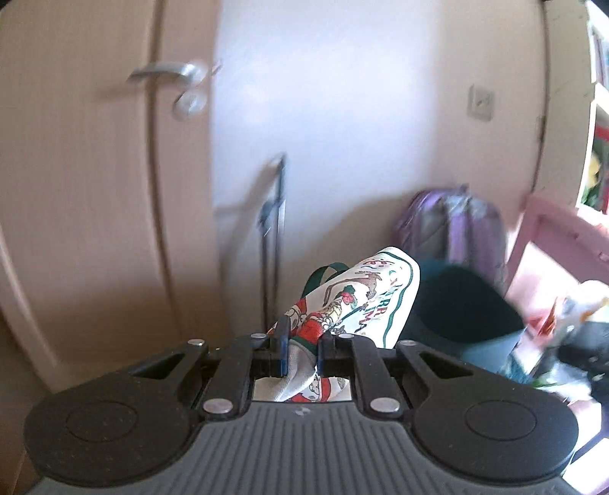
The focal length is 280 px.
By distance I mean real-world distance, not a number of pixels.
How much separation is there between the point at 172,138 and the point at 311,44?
370 mm

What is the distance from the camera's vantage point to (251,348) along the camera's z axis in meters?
0.09

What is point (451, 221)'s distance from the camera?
2.023ft

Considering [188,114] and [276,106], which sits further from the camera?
[276,106]

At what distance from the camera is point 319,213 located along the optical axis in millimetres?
706

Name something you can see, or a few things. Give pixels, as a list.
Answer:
- white Christmas-print bag [354, 300]

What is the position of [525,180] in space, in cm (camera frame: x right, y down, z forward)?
(70.2, -22.9, 66.6)

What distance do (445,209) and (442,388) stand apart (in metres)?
0.67

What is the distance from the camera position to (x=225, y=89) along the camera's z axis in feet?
1.82

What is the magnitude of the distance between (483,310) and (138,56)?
0.81 metres

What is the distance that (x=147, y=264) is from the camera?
0.61 meters

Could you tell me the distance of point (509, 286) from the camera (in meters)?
0.77

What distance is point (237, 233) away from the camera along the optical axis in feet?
2.37

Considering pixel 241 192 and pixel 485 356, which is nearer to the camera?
pixel 485 356

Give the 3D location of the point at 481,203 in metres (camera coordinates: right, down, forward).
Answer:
(0.472, -0.132, 0.632)

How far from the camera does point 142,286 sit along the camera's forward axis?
24.71 inches

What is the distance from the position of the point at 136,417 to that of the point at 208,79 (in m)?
0.56

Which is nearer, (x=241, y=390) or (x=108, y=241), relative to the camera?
(x=241, y=390)
